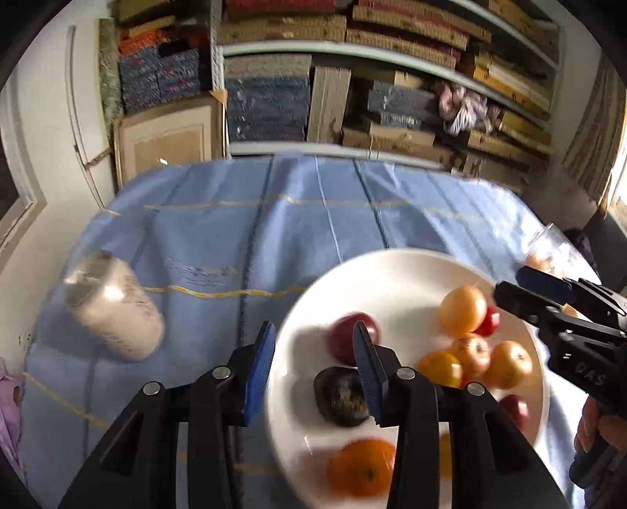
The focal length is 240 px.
Which would the camera see as farther away: the spot at <294, 444> or the spot at <135, 185>?
Answer: the spot at <135, 185>
How far away does the spot at <120, 249> sit from the point where this was shot? No need to be exact.
Answer: approximately 25 cm
Please report the distance between the lens and the spot at <237, 302>. No need to be exact.
Answer: approximately 22 cm
closest to cam between the spot at <394, 253> and the spot at <431, 235>?
Answer: the spot at <394, 253>
